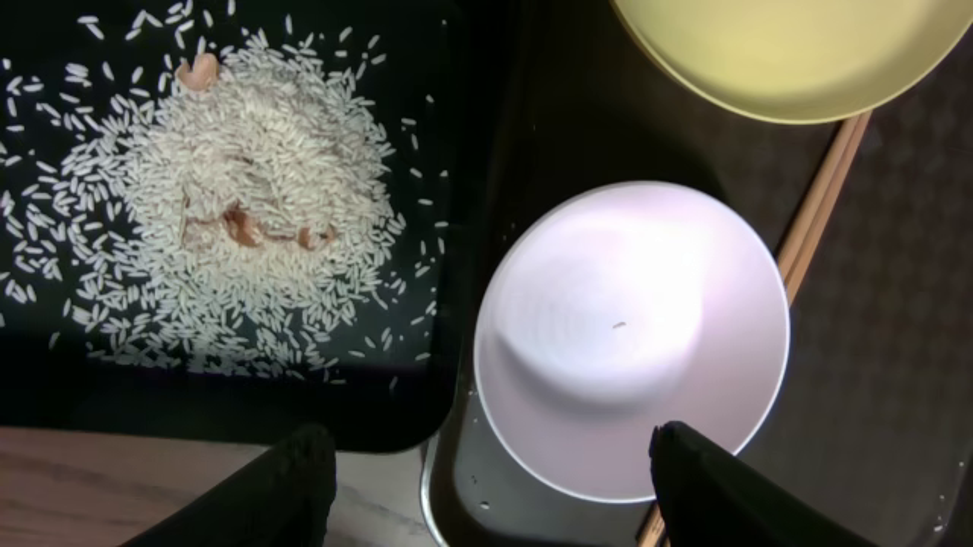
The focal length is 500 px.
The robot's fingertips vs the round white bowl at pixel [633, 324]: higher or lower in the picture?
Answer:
lower
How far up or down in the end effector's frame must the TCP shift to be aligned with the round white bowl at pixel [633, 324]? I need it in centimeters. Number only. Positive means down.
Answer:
5
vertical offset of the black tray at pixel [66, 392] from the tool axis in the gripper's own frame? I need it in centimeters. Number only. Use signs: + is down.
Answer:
5
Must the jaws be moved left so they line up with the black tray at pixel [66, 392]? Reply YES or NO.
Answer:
YES
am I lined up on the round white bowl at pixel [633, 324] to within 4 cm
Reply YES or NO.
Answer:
NO
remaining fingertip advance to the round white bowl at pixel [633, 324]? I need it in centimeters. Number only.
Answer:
12
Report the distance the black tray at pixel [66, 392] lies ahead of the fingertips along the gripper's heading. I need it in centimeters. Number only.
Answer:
7
